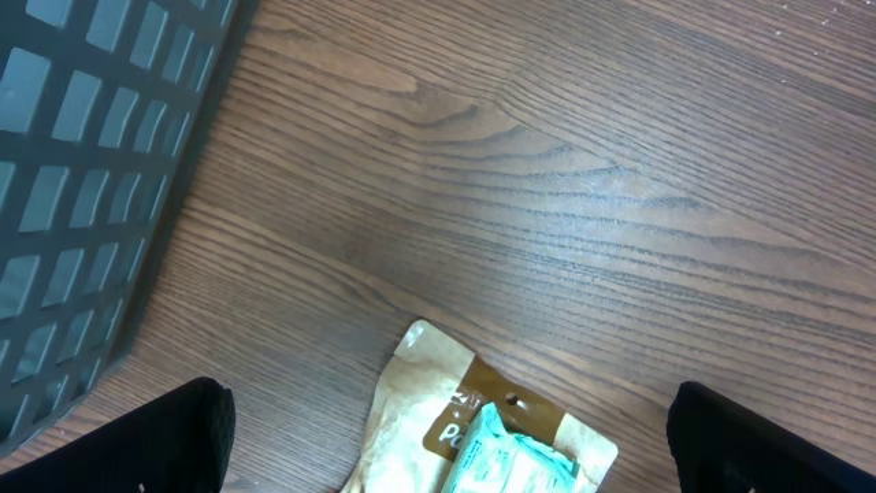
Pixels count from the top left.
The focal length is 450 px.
In the wrist camera image, what side-to-side and up-down translation aligns the tool tip with the teal packet located at [507, 463]?
A: right: 0.037 m, down: 0.145 m
B: right: 0.037 m, up: 0.145 m
C: left: 0.037 m, up: 0.145 m
D: left: 0.037 m, down: 0.145 m
Answer: A
How much more must the gripper move forward for its fingers to be level with the teal packet located at [507, 463]?
A: 0.099 m
B: 0.060 m
C: 0.162 m
D: 0.265 m
Answer: A
